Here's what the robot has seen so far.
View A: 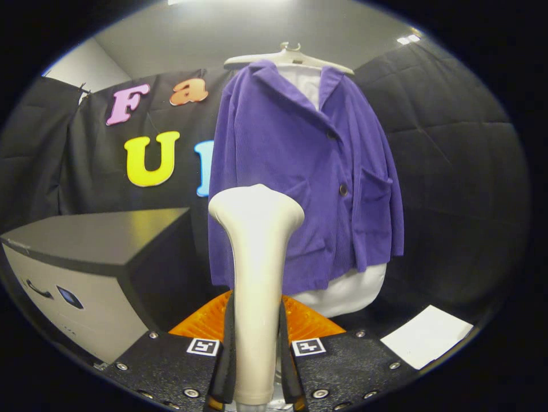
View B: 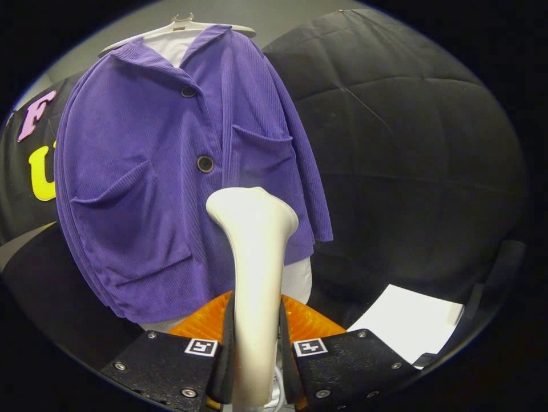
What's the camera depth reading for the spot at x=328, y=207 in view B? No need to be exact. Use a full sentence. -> The z-distance from the camera to the spot at x=328, y=207 in view B is 76 cm.
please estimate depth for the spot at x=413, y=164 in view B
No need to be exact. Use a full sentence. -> From where the picture was taken, the spot at x=413, y=164 in view B is about 44 cm away.
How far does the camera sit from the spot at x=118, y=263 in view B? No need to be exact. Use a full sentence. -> Measured from the camera, the spot at x=118, y=263 in view B is 16 cm away.
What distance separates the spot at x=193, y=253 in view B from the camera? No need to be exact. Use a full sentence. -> The image puts the spot at x=193, y=253 in view B at a depth of 20 cm.
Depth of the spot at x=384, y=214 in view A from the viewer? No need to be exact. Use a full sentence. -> The spot at x=384, y=214 in view A is at a depth of 37 cm.
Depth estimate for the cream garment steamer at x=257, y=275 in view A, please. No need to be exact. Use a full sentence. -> Measured from the camera, the cream garment steamer at x=257, y=275 in view A is 12 cm away.
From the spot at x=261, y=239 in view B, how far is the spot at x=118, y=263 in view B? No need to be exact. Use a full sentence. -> The vector from the spot at x=261, y=239 in view B to the spot at x=118, y=263 in view B has a length of 19 cm.
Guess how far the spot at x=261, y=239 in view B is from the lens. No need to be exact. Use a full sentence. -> The image puts the spot at x=261, y=239 in view B at a depth of 13 cm.
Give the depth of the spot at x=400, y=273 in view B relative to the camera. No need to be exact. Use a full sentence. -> The camera sees the spot at x=400, y=273 in view B at a depth of 55 cm.
